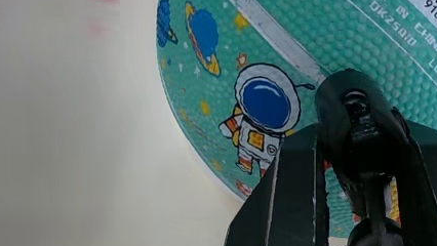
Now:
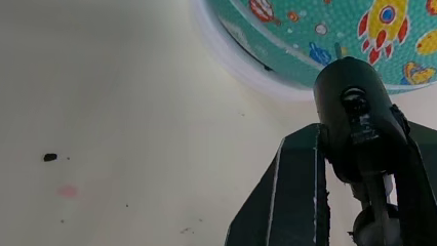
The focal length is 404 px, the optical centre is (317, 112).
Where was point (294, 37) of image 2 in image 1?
hidden
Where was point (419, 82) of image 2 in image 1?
hidden
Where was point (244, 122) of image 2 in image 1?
out of view
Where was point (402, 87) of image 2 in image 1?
hidden
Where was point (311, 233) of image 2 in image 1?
on the gripper
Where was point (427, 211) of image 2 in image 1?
on the gripper
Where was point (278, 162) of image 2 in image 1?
on the gripper
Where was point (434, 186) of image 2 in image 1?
on the gripper
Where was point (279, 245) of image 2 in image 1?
on the gripper
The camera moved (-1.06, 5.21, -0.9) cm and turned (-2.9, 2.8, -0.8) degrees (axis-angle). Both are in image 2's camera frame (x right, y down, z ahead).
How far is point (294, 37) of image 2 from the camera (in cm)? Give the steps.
Match in image 1: hidden, so can't triangulate
Depth by eye ≈ 15.1 cm
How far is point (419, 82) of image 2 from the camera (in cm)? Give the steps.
Match in image 1: hidden, so can't triangulate
Depth by eye ≈ 16.9 cm
